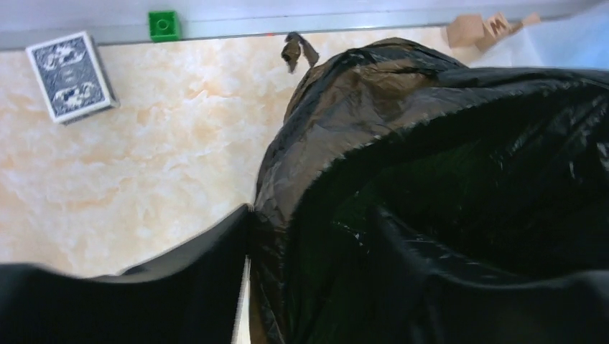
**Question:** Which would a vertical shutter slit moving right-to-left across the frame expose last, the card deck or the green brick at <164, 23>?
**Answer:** the card deck

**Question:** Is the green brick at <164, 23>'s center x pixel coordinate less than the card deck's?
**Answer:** no

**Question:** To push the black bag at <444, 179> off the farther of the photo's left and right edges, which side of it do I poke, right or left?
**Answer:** right

